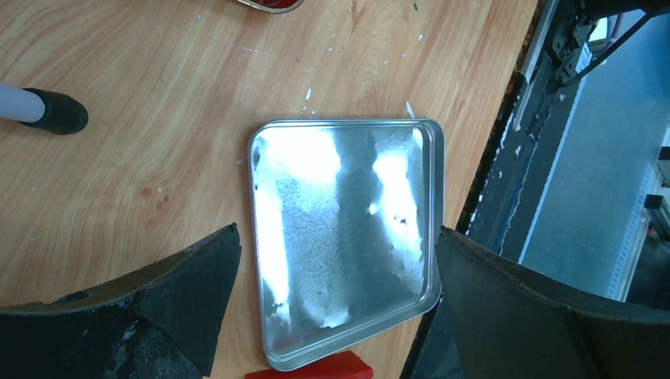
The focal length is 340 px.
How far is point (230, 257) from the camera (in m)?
0.133
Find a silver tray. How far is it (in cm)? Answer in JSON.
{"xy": [348, 174], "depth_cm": 27.5}
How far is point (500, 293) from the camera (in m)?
0.090
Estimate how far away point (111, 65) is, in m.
0.182
